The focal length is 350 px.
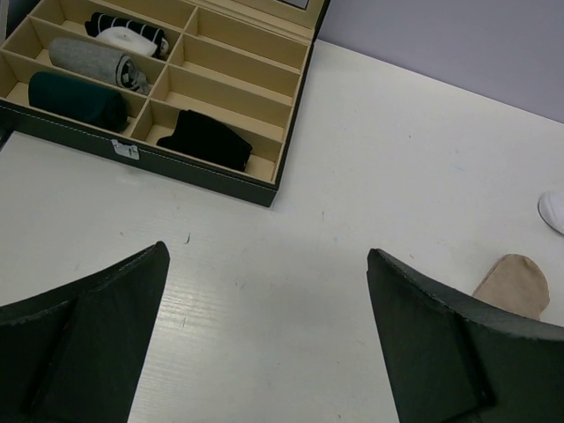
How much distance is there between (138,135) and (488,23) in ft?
1.70

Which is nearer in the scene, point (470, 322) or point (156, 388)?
point (470, 322)

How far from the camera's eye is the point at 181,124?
1.248 ft

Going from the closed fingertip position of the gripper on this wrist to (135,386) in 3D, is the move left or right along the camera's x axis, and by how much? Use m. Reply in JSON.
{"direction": "left", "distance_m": 0.044}

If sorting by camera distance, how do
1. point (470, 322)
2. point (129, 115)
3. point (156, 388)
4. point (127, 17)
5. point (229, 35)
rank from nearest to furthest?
1. point (470, 322)
2. point (156, 388)
3. point (129, 115)
4. point (127, 17)
5. point (229, 35)

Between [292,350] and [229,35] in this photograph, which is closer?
[292,350]

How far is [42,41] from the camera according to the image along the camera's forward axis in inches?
16.47

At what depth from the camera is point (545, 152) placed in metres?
0.58

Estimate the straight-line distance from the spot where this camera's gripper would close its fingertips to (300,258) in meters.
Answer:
0.26

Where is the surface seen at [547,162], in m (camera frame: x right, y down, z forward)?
(0.451, -0.086, 0.576)

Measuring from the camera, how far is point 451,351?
75 millimetres

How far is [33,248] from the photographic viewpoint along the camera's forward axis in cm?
34.3

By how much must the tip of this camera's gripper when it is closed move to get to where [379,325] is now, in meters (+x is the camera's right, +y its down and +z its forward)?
(0.044, 0.025, -0.018)

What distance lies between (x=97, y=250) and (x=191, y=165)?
132 mm

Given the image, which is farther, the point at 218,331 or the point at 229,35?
the point at 229,35

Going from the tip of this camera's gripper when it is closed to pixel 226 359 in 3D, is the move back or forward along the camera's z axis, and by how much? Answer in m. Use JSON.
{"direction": "forward", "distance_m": 0.195}

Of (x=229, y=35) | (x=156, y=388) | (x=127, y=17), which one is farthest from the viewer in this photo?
(x=229, y=35)

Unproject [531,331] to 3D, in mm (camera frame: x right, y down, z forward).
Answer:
(47, 22, 63)

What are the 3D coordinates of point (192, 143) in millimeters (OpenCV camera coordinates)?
(-98, -78, 383)

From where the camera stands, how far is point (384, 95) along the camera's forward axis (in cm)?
54.9

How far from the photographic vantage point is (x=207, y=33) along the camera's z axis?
0.49 m

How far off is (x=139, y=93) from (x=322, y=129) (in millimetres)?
244

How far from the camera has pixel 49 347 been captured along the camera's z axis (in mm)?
74

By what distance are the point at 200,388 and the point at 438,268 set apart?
0.32 m

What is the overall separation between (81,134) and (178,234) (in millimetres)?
146

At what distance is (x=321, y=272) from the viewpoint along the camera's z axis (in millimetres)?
404

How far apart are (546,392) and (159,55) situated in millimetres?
493
